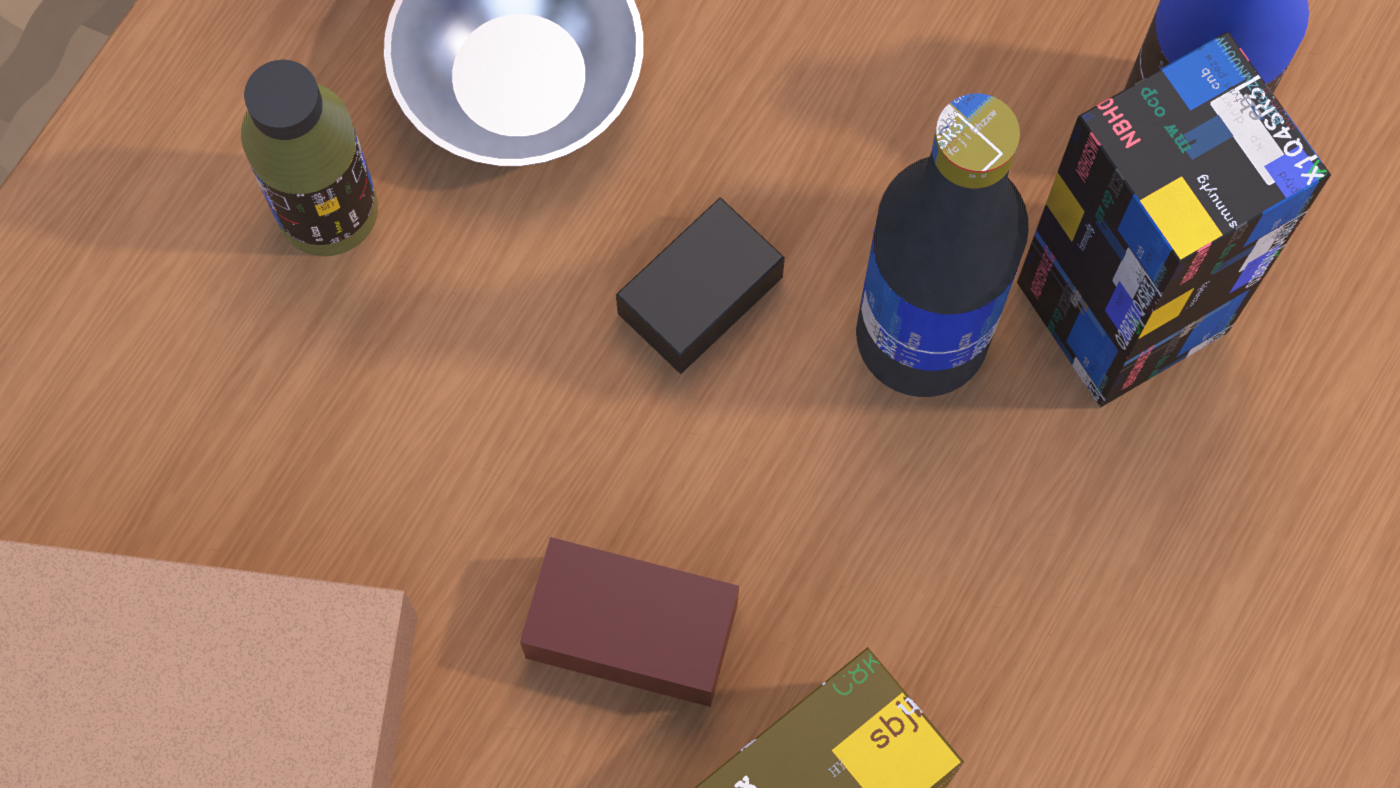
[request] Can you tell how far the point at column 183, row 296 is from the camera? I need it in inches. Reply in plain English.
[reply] Maybe 43.9 inches.
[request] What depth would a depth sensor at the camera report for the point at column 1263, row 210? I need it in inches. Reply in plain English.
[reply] 36.3 inches, roughly.
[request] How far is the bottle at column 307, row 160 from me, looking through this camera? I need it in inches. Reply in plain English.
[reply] Looks like 40.4 inches.
